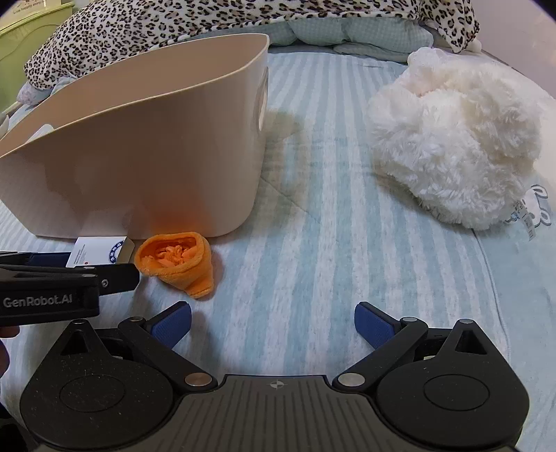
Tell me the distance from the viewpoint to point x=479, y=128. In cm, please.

13.2 centimetres

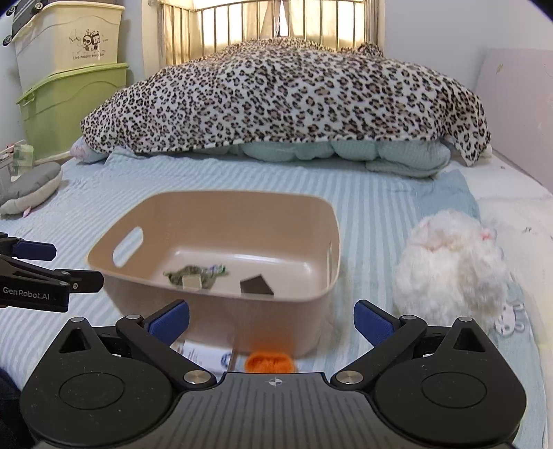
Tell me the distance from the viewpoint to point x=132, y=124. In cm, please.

78.6 centimetres

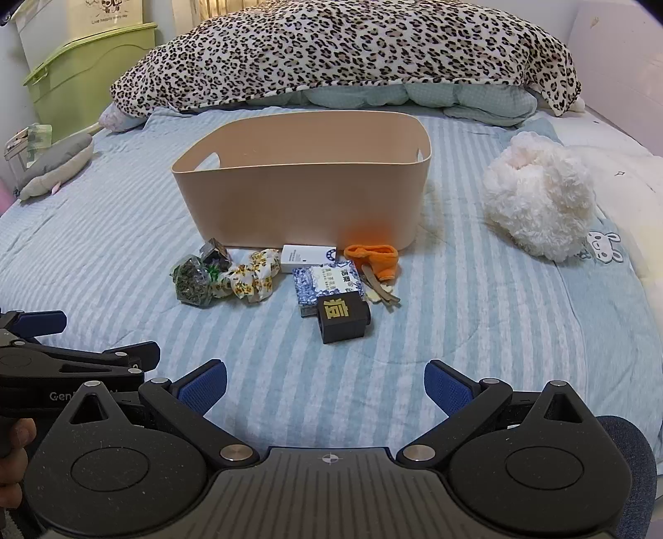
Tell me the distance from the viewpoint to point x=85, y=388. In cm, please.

7.0 centimetres

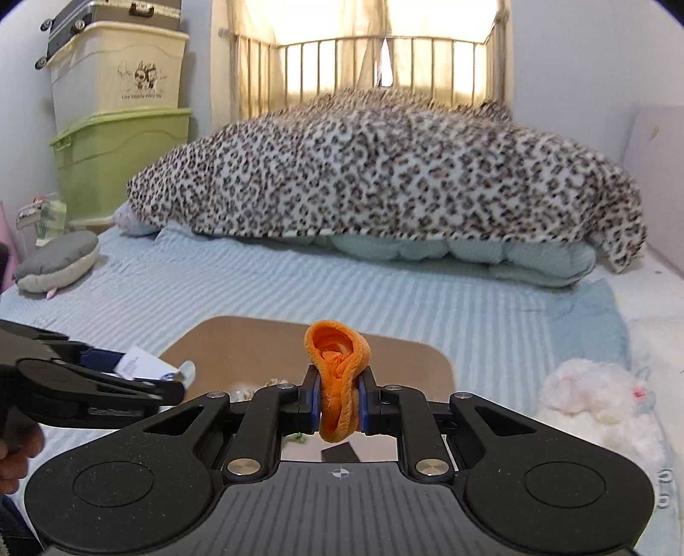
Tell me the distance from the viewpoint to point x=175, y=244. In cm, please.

85.0 centimetres

